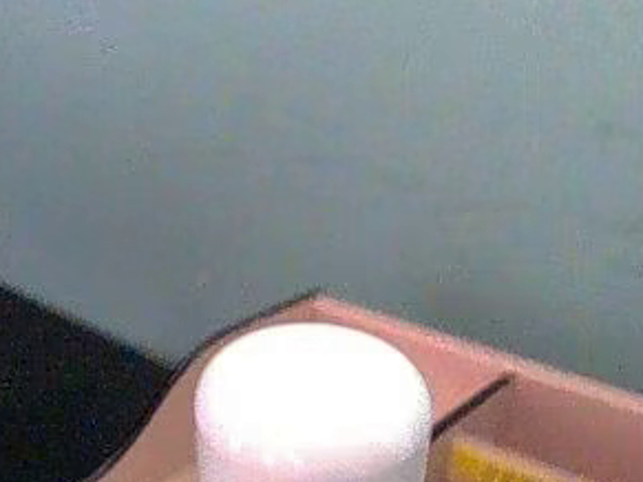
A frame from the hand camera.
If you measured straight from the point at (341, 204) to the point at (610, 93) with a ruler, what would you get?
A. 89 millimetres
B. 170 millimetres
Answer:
B.
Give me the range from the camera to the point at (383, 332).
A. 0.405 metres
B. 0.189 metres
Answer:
A.
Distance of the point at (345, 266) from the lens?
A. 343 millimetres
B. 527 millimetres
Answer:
B.
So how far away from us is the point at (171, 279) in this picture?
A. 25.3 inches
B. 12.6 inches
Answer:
A.
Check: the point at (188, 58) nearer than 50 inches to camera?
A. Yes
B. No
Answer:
A.
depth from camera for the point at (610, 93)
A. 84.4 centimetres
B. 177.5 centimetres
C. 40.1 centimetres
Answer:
C.
